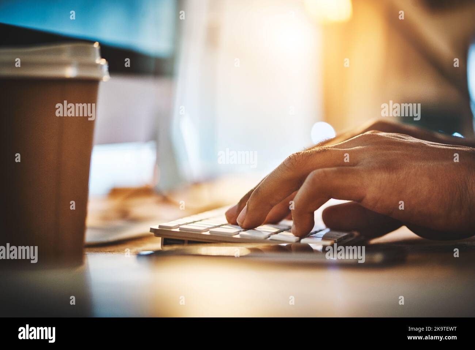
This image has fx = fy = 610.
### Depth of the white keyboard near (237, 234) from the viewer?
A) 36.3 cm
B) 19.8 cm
A) 36.3 cm

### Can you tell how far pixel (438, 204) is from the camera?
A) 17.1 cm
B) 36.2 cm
B) 36.2 cm

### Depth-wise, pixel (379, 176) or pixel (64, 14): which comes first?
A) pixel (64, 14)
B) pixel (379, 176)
B) pixel (379, 176)

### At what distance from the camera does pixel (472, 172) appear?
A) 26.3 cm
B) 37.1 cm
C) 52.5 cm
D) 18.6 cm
B) 37.1 cm

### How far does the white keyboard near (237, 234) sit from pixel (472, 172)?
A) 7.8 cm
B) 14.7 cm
B) 14.7 cm

